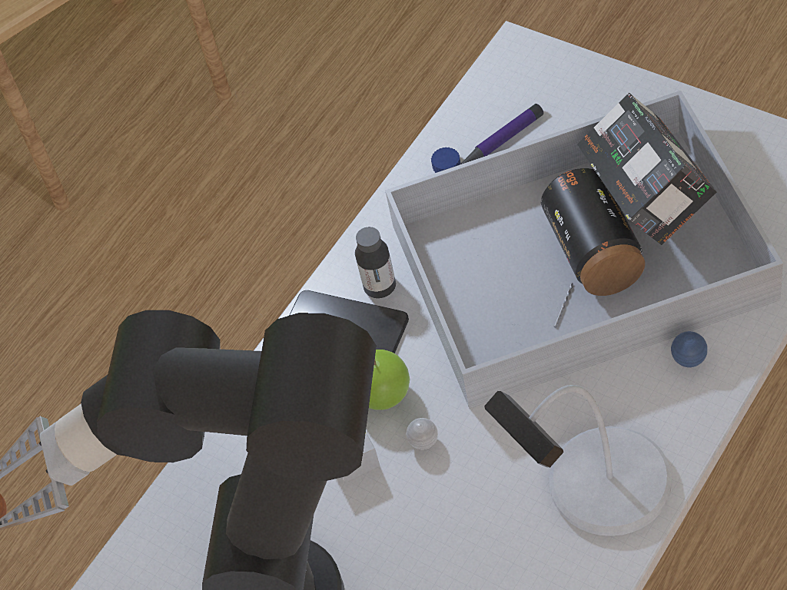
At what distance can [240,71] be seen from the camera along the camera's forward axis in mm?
3427

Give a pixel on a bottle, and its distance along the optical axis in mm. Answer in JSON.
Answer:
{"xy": [374, 263], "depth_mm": 2150}

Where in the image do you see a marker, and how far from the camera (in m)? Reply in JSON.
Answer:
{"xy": [506, 133], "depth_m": 2.315}

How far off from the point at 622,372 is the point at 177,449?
59.7 centimetres

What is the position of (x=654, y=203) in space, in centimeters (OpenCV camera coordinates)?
(30.9, -10.9, 207.9)

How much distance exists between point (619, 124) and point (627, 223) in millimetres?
132

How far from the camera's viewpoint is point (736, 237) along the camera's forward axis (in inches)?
85.89

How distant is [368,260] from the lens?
214.7 cm

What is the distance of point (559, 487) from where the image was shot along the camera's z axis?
1.993 meters

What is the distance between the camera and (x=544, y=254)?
2.207 metres

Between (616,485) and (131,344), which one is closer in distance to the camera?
(131,344)

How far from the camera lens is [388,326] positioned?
216.9 centimetres

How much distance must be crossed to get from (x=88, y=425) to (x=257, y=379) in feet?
0.812

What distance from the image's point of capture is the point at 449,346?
207.8 cm

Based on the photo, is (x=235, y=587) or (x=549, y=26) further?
(x=549, y=26)

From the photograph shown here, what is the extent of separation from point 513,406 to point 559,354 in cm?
28.7

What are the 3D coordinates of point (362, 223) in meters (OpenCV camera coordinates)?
(-0.040, -0.093, 2.281)

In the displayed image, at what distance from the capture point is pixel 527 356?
80.51 inches

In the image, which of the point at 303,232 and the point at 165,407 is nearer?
the point at 165,407
